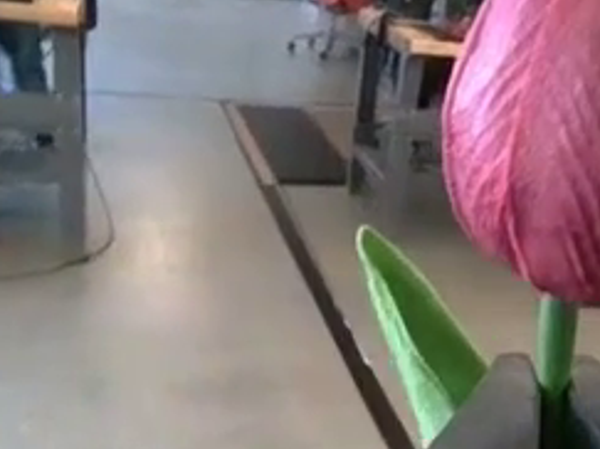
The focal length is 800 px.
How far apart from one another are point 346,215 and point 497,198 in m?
3.539

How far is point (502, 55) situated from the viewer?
85 millimetres

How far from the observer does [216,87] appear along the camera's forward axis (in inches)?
211.28

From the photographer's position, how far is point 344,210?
3.682 meters

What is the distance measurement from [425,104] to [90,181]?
149.5 centimetres

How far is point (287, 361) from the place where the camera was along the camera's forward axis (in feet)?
8.024

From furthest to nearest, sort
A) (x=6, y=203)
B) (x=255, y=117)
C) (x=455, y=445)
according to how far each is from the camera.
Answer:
1. (x=255, y=117)
2. (x=6, y=203)
3. (x=455, y=445)

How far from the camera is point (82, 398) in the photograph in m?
2.239

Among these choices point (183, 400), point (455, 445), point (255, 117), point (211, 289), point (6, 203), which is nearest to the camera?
point (455, 445)

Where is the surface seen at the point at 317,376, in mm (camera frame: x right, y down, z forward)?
(58, 442, 2376)

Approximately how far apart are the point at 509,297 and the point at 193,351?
1175mm

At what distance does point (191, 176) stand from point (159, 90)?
5.049ft

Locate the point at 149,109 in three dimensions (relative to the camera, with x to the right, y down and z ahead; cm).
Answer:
(-81.3, -64.7, 488.6)

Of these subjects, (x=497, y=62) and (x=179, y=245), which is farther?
(x=179, y=245)

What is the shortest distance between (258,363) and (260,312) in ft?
1.062

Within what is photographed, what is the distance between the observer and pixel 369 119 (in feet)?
12.174

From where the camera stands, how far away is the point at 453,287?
2.990 metres

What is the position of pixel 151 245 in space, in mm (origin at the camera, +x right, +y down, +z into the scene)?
(-522, 80, 3163)

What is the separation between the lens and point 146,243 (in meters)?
3.183

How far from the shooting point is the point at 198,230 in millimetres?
3348

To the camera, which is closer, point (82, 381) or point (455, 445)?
point (455, 445)

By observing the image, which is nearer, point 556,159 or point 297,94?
point 556,159

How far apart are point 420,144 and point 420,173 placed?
11.27 inches
